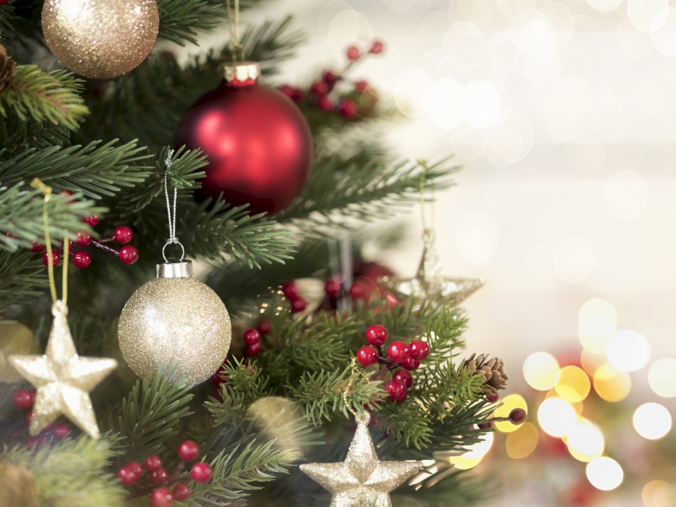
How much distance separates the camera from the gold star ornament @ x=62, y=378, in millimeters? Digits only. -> 489
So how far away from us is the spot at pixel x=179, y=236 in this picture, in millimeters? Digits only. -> 610
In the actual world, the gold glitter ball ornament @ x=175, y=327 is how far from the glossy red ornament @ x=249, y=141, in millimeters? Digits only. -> 121
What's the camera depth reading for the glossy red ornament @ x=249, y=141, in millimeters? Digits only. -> 593
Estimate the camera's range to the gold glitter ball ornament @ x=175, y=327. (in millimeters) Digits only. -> 530
